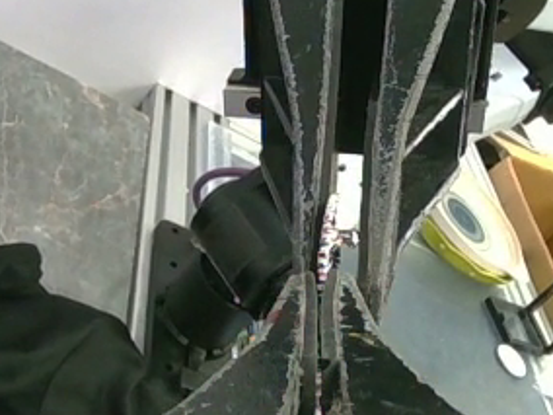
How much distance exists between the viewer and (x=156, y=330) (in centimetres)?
56.1

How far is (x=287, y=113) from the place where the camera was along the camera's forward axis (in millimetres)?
196

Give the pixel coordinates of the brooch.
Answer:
(330, 271)

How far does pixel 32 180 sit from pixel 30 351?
0.168m

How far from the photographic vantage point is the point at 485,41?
0.690 ft

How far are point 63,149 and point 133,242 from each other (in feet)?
0.336

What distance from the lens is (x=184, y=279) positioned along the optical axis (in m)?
0.558

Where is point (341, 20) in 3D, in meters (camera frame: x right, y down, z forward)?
(0.016, -0.047, 0.190)

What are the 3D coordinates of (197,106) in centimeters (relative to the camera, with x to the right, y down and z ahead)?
(-8.3, -10.8, 81.9)

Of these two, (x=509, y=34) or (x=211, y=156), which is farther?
(x=211, y=156)

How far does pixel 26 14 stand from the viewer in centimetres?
72.9

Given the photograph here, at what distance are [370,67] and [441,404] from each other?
0.427ft

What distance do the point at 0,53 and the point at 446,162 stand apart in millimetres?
567

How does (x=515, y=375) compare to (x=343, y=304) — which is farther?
(x=515, y=375)

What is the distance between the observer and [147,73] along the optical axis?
2.601 ft

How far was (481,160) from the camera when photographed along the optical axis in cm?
126.4

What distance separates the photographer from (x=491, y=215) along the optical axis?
1.019m

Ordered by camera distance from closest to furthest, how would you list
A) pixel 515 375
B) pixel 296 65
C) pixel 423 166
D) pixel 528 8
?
pixel 296 65, pixel 423 166, pixel 528 8, pixel 515 375
